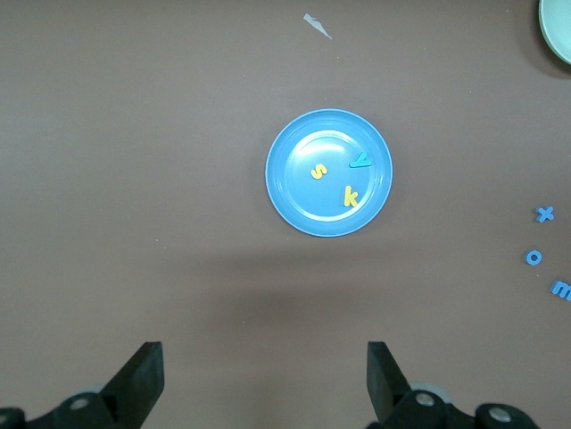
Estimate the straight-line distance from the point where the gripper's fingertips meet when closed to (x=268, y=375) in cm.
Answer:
48.6

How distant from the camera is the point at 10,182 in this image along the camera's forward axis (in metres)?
0.56

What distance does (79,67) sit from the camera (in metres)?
0.54

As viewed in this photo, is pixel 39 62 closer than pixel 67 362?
Yes

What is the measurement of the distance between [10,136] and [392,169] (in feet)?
2.03

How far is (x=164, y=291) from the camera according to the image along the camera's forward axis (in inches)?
22.96

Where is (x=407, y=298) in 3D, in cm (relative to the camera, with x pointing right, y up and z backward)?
(20.2, -13.5, -58.4)

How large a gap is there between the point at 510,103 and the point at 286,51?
1.201 feet

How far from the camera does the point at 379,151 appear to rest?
53.8cm

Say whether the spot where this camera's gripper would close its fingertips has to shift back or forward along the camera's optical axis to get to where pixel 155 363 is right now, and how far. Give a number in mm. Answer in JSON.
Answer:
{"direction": "back", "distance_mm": 22}

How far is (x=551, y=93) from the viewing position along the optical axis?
54.5cm

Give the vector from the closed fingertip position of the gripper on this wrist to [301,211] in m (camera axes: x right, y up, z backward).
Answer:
(0.031, 0.074, -0.394)

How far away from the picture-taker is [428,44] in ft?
1.76

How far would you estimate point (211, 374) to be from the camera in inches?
23.64

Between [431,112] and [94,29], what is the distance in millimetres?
546

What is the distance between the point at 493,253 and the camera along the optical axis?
1.889 feet

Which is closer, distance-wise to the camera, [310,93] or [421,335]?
[310,93]

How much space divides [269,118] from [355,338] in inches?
15.52

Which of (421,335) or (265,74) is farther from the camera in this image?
(421,335)

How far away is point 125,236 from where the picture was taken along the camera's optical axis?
1.878 feet

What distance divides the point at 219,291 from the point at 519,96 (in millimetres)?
581

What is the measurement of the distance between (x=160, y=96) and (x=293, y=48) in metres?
0.22

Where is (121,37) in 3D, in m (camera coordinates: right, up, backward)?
(-0.260, 0.283, -0.535)

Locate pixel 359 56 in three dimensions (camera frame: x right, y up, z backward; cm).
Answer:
(11.1, 25.3, -53.9)

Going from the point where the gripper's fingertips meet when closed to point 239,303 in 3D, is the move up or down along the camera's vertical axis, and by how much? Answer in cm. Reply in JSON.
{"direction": "down", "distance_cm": 8.1}
